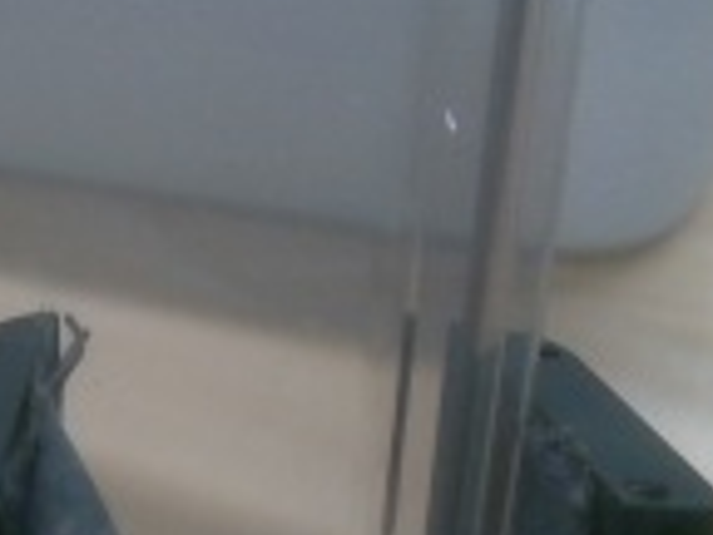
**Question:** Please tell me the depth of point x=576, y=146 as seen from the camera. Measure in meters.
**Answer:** 0.217 meters from the camera.

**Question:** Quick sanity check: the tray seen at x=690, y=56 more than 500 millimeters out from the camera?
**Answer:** No.

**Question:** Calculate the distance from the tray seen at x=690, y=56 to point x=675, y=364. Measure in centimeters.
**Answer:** Approximately 6.0 centimeters.

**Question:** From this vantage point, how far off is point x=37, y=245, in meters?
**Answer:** About 0.258 meters from the camera.

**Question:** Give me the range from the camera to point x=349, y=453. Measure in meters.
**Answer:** I'd estimate 0.216 meters.

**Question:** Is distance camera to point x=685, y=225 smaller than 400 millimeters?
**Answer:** Yes.

